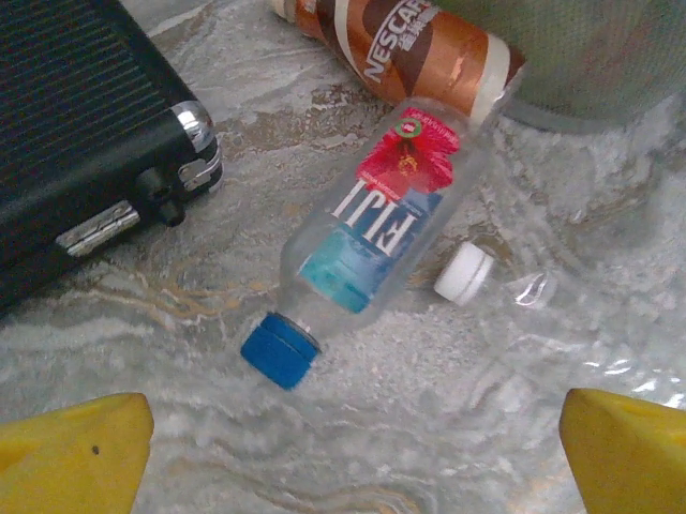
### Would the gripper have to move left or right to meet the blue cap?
left

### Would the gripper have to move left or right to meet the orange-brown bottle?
right

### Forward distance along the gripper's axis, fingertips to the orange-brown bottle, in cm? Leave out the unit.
18.0

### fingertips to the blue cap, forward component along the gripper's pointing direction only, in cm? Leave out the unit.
7.4

